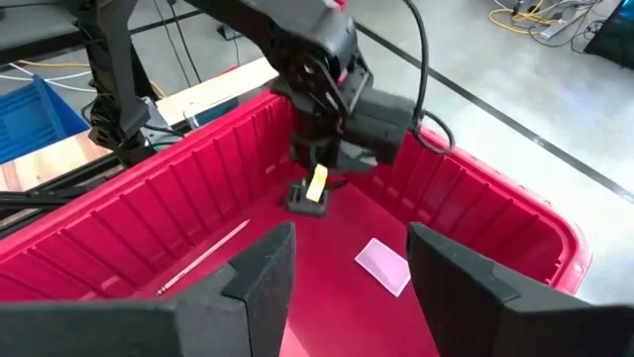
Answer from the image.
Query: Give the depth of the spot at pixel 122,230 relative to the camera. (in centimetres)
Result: 39.8 cm
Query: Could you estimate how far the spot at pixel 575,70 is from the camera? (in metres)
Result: 2.279 m
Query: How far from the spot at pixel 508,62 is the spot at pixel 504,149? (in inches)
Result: 35.6 in
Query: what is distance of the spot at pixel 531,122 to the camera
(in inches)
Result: 76.4 in
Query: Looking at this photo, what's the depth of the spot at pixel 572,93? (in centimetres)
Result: 212.6 cm
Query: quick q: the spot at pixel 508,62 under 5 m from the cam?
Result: Yes
